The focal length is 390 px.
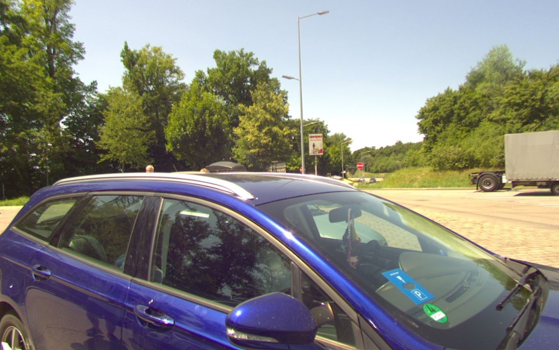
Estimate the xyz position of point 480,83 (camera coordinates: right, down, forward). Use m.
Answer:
(24.42, -10.93, 50.53)

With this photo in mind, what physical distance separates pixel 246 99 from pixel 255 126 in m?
50.3

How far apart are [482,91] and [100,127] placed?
134 ft

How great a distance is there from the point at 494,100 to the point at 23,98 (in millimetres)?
42496

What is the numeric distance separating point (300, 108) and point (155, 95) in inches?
1009

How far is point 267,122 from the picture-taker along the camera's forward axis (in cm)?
2414

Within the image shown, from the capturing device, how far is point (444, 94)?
1975 inches

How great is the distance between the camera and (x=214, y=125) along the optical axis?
34.5 meters

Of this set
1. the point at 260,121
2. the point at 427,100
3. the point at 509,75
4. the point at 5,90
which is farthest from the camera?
the point at 427,100

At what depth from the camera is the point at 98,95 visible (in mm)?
46064

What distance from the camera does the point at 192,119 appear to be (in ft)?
112

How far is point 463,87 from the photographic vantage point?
2020 inches

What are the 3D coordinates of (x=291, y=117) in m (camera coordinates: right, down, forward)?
(0.71, -3.47, 24.52)

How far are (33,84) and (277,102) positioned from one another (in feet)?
63.3

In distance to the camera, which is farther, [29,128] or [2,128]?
[2,128]

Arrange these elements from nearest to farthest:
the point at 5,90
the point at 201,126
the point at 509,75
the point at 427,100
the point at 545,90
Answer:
the point at 5,90 → the point at 201,126 → the point at 545,90 → the point at 509,75 → the point at 427,100

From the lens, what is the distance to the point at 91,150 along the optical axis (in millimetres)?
36540

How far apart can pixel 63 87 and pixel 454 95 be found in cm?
4305

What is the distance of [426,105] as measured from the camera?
5038cm

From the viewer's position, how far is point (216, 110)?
35968 mm

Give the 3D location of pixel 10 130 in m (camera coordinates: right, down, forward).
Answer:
(-17.46, -2.82, 23.80)

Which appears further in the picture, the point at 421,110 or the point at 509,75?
the point at 421,110
